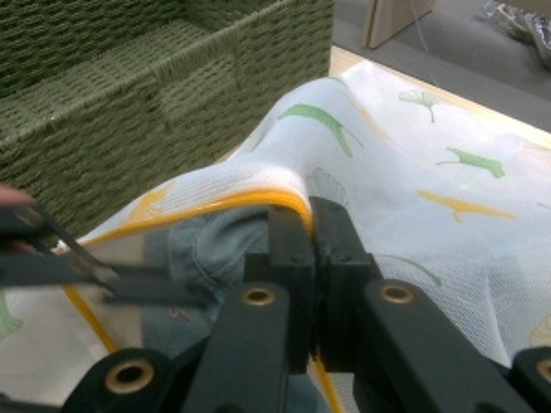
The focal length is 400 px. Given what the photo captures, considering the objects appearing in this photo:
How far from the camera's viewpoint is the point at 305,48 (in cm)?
42.0

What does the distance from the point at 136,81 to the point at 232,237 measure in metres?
0.201

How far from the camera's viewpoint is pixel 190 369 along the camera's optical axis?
6.2cm

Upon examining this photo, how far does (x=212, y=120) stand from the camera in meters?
0.364

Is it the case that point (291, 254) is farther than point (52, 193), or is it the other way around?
point (52, 193)

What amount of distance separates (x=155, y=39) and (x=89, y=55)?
0.299ft

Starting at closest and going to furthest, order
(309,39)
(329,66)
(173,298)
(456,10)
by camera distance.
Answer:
(173,298) < (309,39) < (329,66) < (456,10)

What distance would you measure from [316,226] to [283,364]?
4.4cm

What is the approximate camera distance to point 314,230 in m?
0.095

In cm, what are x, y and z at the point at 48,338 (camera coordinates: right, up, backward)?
(-16.1, -9.4, -27.8)

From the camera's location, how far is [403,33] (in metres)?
1.895

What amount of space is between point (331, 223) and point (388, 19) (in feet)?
6.291

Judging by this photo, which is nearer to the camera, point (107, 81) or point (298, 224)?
point (298, 224)

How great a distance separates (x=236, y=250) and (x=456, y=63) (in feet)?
6.260

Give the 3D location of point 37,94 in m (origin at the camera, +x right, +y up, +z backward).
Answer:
(-0.277, 0.130, -0.455)

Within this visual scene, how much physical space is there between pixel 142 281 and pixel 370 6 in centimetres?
180.4

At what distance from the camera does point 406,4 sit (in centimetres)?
179.1

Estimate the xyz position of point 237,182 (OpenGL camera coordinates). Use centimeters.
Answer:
(-1.2, 0.8, -12.9)

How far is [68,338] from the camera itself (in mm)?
279

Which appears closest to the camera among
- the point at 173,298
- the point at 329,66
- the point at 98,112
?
the point at 173,298

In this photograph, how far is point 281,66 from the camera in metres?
0.405

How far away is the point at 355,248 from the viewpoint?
0.085 metres

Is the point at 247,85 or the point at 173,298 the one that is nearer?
the point at 173,298
